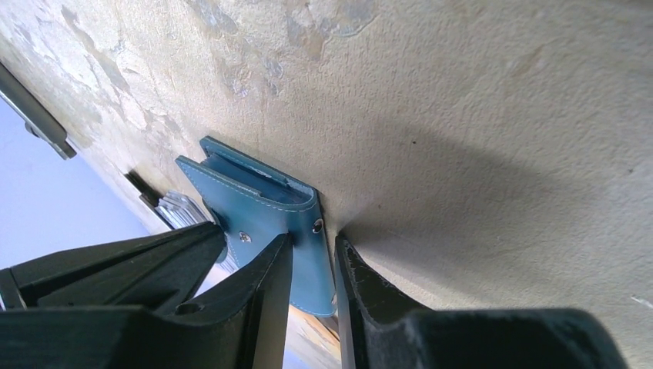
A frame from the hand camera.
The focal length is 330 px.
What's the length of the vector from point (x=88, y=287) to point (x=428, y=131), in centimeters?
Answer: 14.0 centimeters.
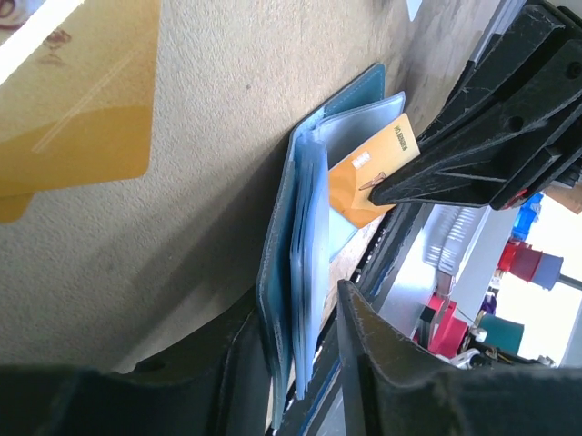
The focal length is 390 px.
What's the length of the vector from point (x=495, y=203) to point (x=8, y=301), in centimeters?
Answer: 23.7 centimeters.
